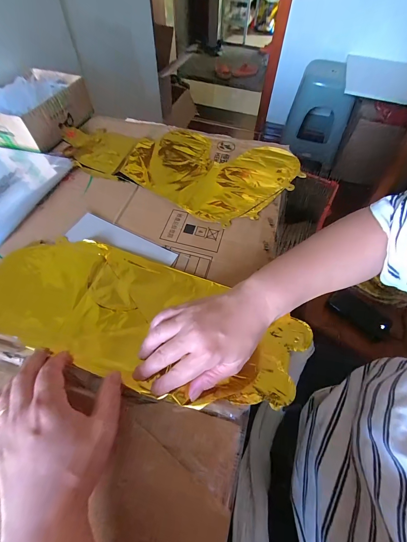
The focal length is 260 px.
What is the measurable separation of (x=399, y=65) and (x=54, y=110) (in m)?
2.344

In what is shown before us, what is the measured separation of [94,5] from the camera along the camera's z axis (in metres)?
0.956

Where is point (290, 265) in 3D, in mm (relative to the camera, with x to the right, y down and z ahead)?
(97, -6, 283)

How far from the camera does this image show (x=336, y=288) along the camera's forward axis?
298 mm

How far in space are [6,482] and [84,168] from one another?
0.445 m

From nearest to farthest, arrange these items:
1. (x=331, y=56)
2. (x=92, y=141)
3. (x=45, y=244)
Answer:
(x=45, y=244) → (x=92, y=141) → (x=331, y=56)

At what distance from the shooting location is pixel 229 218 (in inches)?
16.19

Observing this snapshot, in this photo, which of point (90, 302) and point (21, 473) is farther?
point (90, 302)

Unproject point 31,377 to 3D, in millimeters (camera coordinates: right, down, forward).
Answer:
(-156, 98, 235)

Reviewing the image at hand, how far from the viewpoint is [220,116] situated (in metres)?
1.993

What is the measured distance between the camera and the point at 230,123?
6.576ft

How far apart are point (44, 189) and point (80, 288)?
0.706 ft

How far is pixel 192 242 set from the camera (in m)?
0.383

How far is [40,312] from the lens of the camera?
0.312m

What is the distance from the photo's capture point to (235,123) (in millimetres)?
2012

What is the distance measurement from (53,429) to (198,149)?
0.491m

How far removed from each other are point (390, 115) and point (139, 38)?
1.410 m

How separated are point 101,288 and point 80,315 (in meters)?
0.041

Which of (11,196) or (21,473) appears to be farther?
(11,196)

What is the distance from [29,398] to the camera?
216 mm

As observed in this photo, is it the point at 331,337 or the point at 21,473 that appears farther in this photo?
the point at 331,337

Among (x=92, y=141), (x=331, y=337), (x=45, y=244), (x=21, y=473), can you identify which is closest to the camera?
(x=21, y=473)

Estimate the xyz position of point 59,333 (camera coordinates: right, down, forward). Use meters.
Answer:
(-0.165, 0.073, 0.299)
